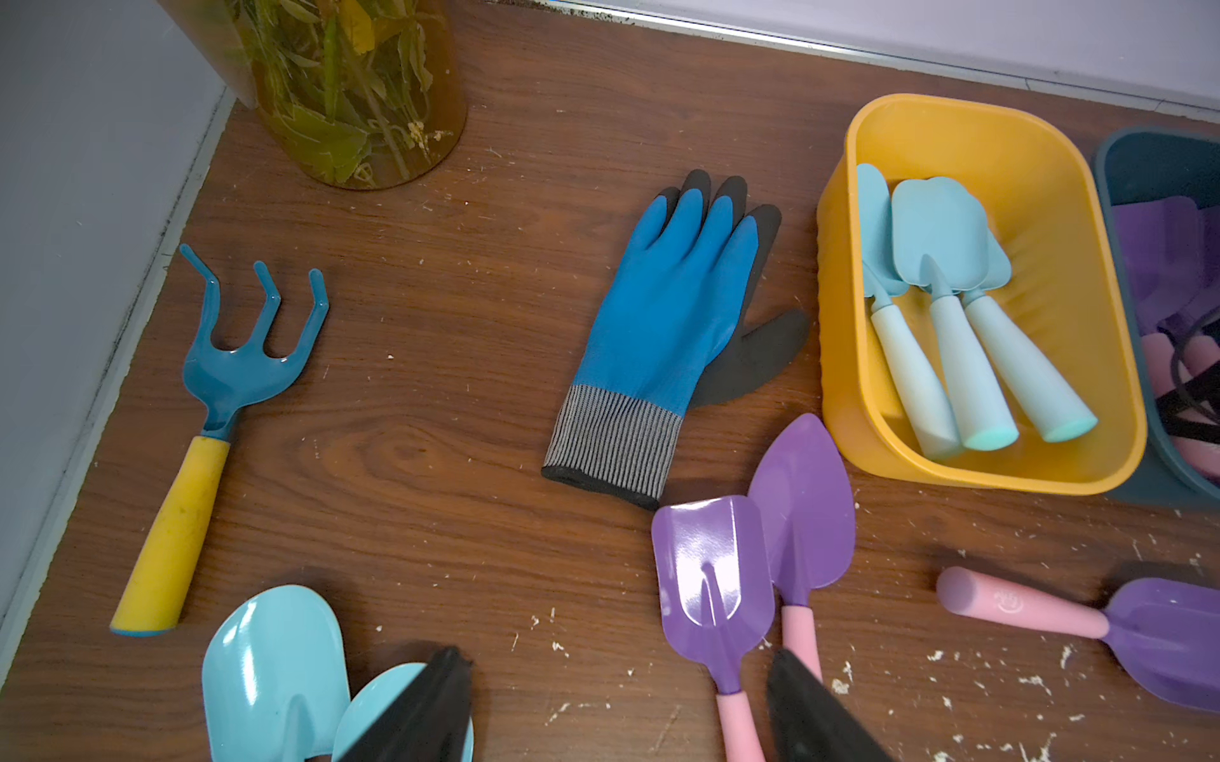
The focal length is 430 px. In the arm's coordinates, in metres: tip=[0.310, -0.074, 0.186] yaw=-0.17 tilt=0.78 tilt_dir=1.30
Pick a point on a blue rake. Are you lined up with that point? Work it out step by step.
Blue rake: at (230, 369)
Spot straight below the gripper: (584, 589)
Offset right in the image: about -0.233 m
Offset up in the image: about 0.129 m
Image right, in the arm's axes = (cos(yaw), sin(yaw)) = (cos(-0.17), sin(-0.17)) = (0.986, -0.169)
Image up, in the arm's axes = (-sin(yaw), cos(yaw)) = (0.169, 0.986)
Move = offset right * image right + offset up * image up = -0.233 * (0.986, -0.169) + 0.129 * (0.169, 0.986) = (-0.208, 0.167) m
Goal = tip + move = (0.310, -0.074) + (-0.208, 0.167) = (0.102, 0.093) m
Distance to move = sqrt((-0.208)^2 + 0.167^2) = 0.267 m
Lined up (within 0.02 m)? 0.267 >= 0.02, so no
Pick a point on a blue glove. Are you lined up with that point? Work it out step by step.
Blue glove: at (666, 316)
Spot straight below the gripper: (584, 589)
Offset right in the image: about 0.054 m
Offset up in the image: about 0.164 m
Image right, in the arm's axes = (cos(yaw), sin(yaw)) = (cos(-0.17), sin(-0.17)) = (0.986, -0.169)
Image up, in the arm's axes = (-sin(yaw), cos(yaw)) = (0.169, 0.986)
Move = offset right * image right + offset up * image up = 0.054 * (0.986, -0.169) + 0.164 * (0.169, 0.986) = (0.081, 0.153) m
Goal = tip + move = (0.310, -0.074) + (0.081, 0.153) = (0.391, 0.079) m
Distance to move = sqrt(0.081^2 + 0.153^2) = 0.173 m
Lined up (within 0.02 m)? 0.173 >= 0.02, so no
